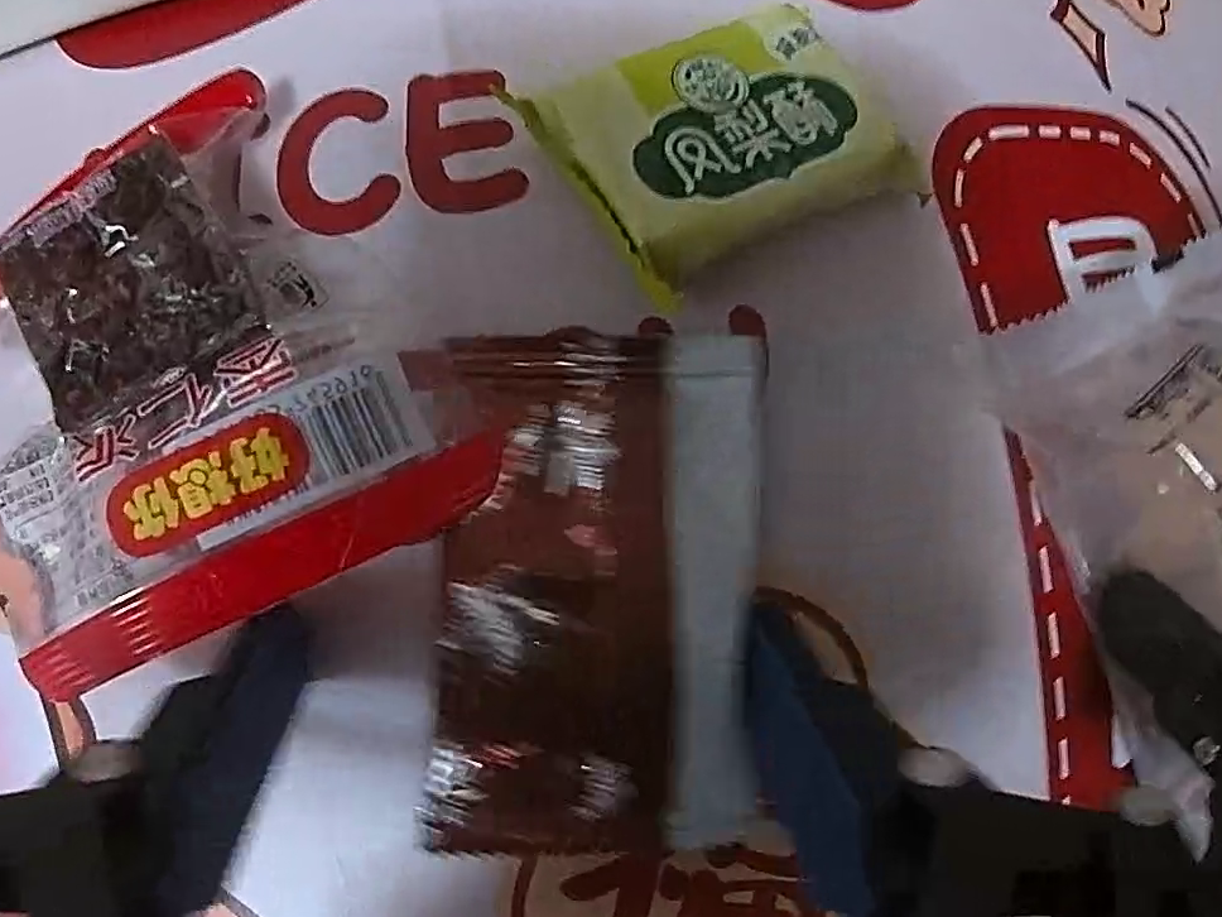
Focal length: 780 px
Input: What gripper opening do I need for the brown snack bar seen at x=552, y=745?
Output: 0.035 m
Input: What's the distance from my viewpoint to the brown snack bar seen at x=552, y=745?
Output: 0.111 m
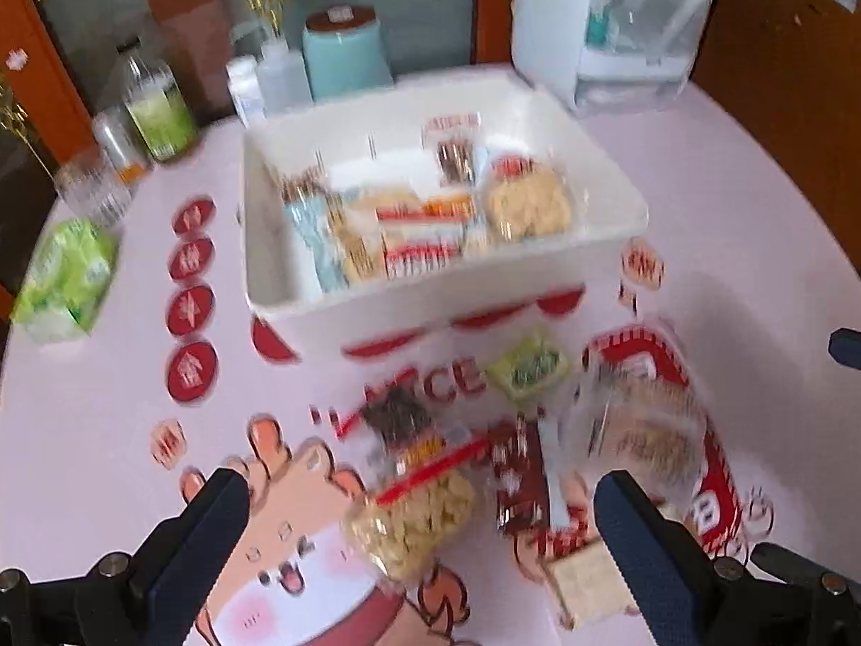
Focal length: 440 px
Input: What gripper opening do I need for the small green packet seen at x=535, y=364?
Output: 0.042 m
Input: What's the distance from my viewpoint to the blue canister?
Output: 0.408 m
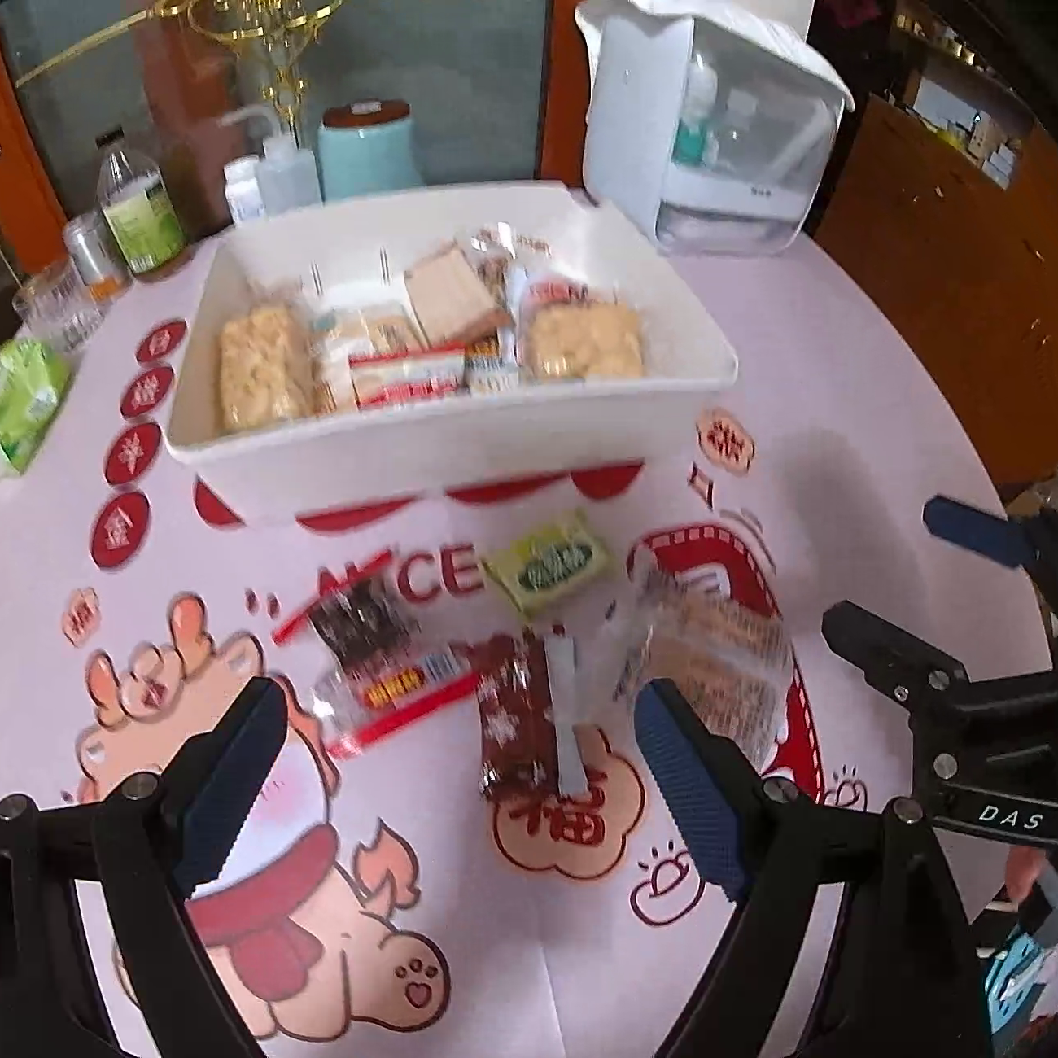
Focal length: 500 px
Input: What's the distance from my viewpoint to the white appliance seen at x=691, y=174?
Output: 0.323 m
